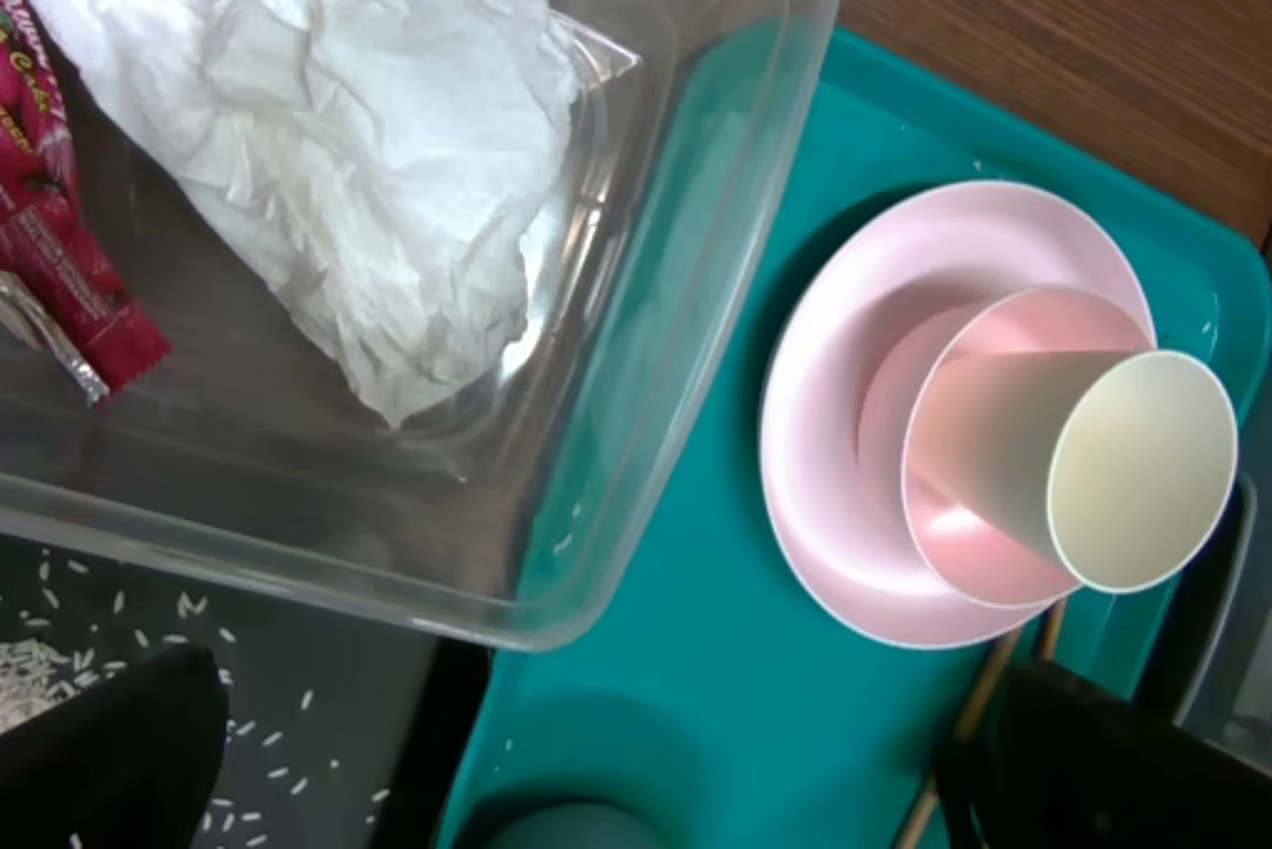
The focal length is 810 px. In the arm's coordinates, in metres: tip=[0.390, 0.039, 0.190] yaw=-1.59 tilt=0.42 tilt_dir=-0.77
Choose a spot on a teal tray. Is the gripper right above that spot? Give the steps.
Teal tray: pixel (720, 713)
Spot straight below the gripper: (450, 419)
Gap right in the picture ~ 0.106 m
Gap up in the picture ~ -0.128 m
Picture right, in the arm's axes = (cos(yaw), sin(yaw)) = (cos(-1.59), sin(-1.59)) = (-0.019, -1.000)
Picture up, in the arm's axes = (-sin(yaw), cos(yaw)) = (1.000, -0.019)
Move = gap right * picture right + gap up * picture up = 0.106 * (-0.019, -1.000) + (-0.128) * (1.000, -0.019) = (-0.130, -0.104) m
New position = tip + move = (0.390, 0.039) + (-0.130, -0.104) = (0.260, -0.065) m
Length of the move = sqrt((-0.130)**2 + (-0.104)**2) = 0.166 m
Lined up (within 0.02 m)? 0.166 >= 0.02, so no
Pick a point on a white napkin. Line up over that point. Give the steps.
White napkin: pixel (339, 85)
Spot straight below the gripper: (450, 419)
Gap right in the picture ~ -0.031 m
Gap up in the picture ~ 0.099 m
Picture right, in the arm's axes = (cos(yaw), sin(yaw)) = (cos(-1.59), sin(-1.59)) = (-0.019, -1.000)
Picture up, in the arm's axes = (-sin(yaw), cos(yaw)) = (1.000, -0.019)
Move = gap right * picture right + gap up * picture up = -0.031 * (-0.019, -1.000) + 0.099 * (1.000, -0.019) = (0.100, 0.029) m
New position = tip + move = (0.390, 0.039) + (0.100, 0.029) = (0.490, 0.068) m
Length of the move = sqrt(0.100**2 + 0.029**2) = 0.104 m
Lined up already (within 0.02 m)? 0.104 >= 0.02, so no
